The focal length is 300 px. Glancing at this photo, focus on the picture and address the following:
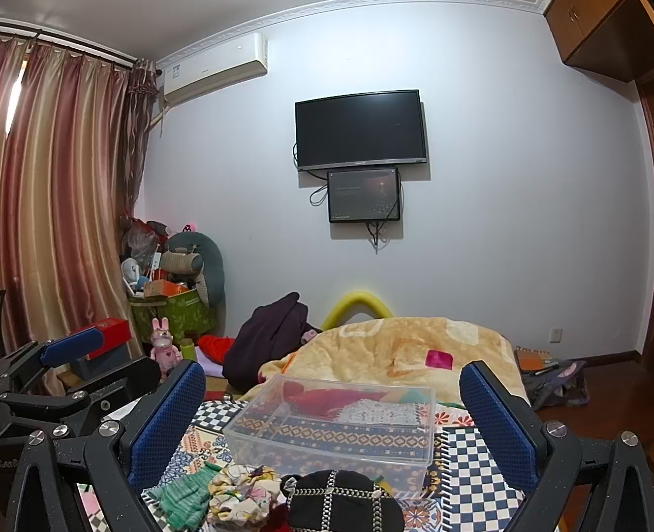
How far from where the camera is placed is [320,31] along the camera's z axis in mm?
1577

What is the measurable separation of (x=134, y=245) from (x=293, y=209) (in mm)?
1192

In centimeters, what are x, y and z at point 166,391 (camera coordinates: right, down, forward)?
(-5.4, 4.1, 8.5)

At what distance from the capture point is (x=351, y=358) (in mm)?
918

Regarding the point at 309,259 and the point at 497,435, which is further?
the point at 309,259

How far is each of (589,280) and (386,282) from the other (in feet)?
4.415

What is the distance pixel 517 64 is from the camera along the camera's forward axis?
51.17 inches

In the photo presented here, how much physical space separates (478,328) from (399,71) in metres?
1.488

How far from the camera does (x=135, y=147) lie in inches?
72.94

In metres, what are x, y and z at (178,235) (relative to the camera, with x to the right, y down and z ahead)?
(-1.035, -0.219, 1.942)

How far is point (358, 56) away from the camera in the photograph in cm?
155.5

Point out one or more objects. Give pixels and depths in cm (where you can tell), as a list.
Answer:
- wall television (359, 128): 156.2 cm
- striped curtains (34, 189)

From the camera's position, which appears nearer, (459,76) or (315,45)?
(459,76)

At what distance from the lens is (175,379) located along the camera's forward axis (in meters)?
0.091

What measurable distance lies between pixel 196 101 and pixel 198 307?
4.911ft

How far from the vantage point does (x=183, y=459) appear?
1.161 feet

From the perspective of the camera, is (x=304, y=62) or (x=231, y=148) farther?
(x=231, y=148)

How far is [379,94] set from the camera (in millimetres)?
1501
